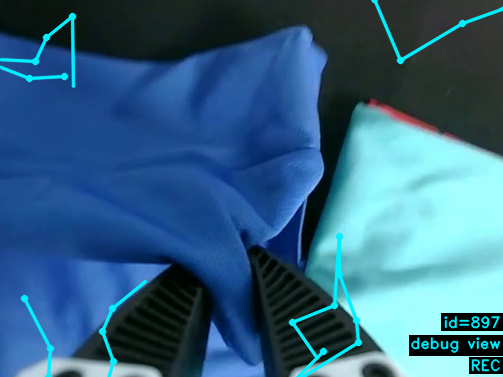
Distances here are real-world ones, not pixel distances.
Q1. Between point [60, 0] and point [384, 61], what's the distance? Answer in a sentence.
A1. The actual distance between point [60, 0] and point [384, 61] is close to 20.7 cm.

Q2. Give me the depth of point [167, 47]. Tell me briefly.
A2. The distance between the lens and point [167, 47] is 23.9 cm.

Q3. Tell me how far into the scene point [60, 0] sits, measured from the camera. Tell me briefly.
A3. The distance between the lens and point [60, 0] is 23.0 cm.

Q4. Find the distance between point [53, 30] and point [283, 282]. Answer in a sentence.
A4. Measured in 3D, the distance from point [53, 30] to point [283, 282] is 20.6 cm.

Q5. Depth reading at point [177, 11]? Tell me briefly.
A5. Measured from the camera, point [177, 11] is 24.4 cm away.

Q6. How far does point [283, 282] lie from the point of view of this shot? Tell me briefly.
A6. Point [283, 282] sits 10.9 cm from the camera.

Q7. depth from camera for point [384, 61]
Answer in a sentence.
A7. From where the picture was taken, point [384, 61] is about 26.9 cm away.

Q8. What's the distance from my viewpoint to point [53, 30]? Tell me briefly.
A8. Measured from the camera, point [53, 30] is 22.7 cm away.

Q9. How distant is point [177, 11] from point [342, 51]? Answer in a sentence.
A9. Point [177, 11] lies at a distance from point [342, 51] of about 11.0 cm.

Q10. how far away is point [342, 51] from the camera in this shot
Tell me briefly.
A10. The distance between the lens and point [342, 51] is 26.4 cm.

